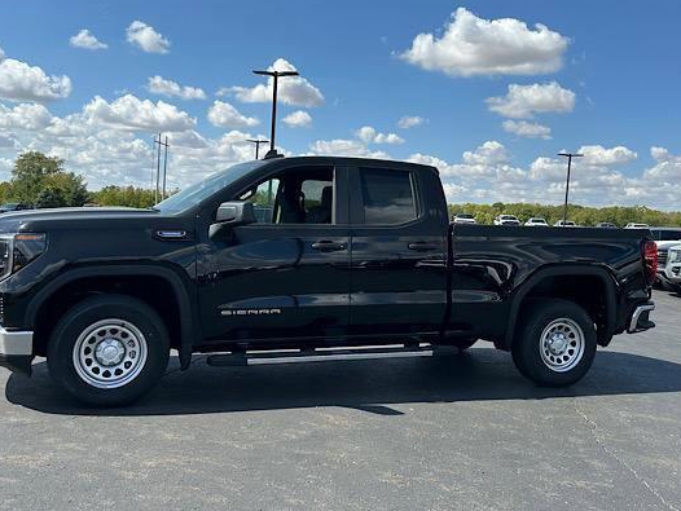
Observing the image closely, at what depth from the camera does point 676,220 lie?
221ft

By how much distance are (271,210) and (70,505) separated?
9.56 feet

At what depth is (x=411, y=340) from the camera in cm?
598

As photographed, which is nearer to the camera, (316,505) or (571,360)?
(316,505)

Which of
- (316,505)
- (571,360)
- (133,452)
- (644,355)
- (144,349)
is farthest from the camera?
(644,355)

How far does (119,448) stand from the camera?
14.6 feet

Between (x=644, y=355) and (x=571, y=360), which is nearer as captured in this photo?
(x=571, y=360)

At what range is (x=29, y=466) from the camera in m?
4.11

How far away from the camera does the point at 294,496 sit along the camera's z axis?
12.5ft

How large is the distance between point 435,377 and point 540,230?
1727 millimetres

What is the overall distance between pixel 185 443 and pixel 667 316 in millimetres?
10262

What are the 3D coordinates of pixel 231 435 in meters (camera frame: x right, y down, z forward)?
(-0.76, 1.25, 4.78)

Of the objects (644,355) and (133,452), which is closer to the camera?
(133,452)

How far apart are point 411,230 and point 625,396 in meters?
2.49

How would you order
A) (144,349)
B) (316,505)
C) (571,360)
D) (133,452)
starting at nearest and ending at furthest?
(316,505)
(133,452)
(144,349)
(571,360)

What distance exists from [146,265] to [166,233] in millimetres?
284

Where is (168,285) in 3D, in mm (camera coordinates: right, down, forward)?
(-1327, 230, 5319)

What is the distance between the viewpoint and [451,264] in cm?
592

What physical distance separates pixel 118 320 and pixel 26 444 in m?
1.08

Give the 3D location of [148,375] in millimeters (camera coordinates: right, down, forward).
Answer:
(-1465, 917, 5252)

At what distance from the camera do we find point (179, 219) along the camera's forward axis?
5.32 m

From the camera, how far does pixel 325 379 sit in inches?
254

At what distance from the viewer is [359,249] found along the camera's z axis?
18.6 feet
